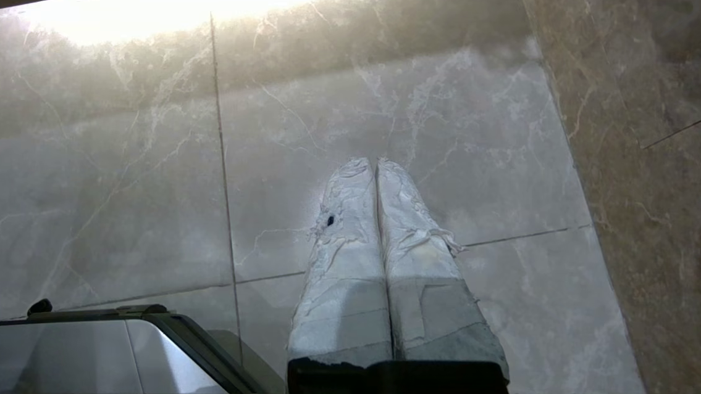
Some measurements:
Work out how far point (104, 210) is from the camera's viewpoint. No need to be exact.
~65 centimetres.

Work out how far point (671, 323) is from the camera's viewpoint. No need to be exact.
~50 centimetres.

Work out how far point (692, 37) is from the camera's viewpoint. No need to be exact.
~40 centimetres.

